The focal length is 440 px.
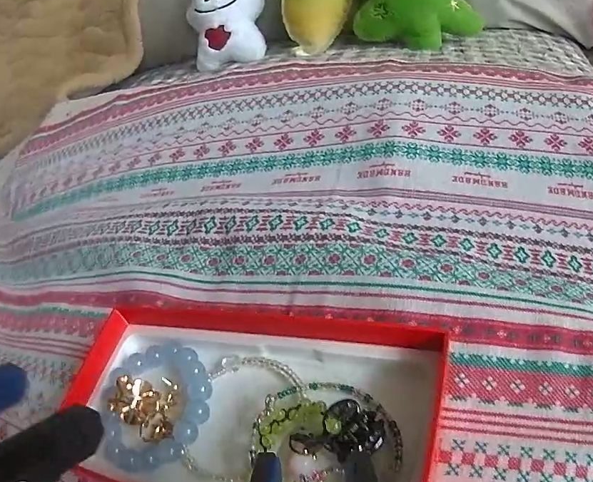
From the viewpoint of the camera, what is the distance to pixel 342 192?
32.9cm

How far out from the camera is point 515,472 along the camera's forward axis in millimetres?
158

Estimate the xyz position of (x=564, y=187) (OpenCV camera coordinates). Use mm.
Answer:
(192, -51, 280)

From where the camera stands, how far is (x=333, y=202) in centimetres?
31.7

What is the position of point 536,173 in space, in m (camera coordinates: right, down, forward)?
(0.176, -0.060, 0.294)

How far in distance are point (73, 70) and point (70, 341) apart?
2.185ft

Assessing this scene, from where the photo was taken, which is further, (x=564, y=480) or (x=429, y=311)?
(x=429, y=311)

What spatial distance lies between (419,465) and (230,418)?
0.288ft

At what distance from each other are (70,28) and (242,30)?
16.36 inches

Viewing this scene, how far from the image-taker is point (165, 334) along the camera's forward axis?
224 mm

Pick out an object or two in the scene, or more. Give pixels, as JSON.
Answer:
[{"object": "green bracelet", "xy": [306, 423]}]

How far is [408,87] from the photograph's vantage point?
0.373 meters

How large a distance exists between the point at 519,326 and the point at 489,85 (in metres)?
0.249

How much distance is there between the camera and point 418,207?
0.299 meters

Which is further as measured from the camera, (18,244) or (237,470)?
(18,244)

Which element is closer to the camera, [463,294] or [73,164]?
[463,294]

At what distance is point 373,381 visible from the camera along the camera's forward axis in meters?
0.176

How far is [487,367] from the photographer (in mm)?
201
